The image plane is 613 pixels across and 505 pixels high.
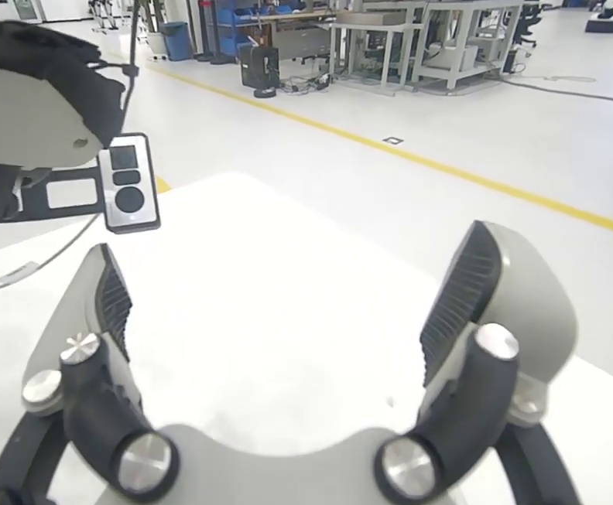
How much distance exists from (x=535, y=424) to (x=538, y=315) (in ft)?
0.07

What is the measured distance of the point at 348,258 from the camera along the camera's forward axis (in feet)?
1.65

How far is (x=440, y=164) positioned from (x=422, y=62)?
2015 mm

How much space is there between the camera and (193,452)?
6.2 cm

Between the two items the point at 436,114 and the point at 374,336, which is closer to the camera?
the point at 374,336

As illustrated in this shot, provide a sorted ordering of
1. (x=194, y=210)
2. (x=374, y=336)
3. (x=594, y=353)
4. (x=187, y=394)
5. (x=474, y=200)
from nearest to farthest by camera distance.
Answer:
(x=187, y=394), (x=374, y=336), (x=194, y=210), (x=594, y=353), (x=474, y=200)

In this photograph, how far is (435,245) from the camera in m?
1.62

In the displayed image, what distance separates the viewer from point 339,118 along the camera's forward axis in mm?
2932

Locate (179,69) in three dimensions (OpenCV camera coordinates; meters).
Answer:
(-1.764, -2.560, 4.419)

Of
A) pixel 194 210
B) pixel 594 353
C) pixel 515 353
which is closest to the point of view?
pixel 515 353

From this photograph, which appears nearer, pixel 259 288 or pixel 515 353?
pixel 515 353

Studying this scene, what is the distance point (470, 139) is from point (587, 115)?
3.855ft

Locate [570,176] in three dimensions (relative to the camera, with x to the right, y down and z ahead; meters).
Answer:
(1.529, -0.461, 2.114)

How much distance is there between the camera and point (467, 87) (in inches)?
143.96

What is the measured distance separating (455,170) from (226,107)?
2.17 m

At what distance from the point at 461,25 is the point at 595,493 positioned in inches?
153.31

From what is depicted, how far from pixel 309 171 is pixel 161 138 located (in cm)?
130.0

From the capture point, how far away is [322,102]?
3332 mm

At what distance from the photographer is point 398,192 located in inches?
78.00

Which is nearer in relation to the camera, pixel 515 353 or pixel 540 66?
pixel 515 353

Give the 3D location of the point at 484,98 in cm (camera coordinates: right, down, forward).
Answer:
(169.5, -150.4, 332.9)

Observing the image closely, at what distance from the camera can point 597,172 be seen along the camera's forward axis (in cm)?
215.4

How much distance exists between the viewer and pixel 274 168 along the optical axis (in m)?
2.21
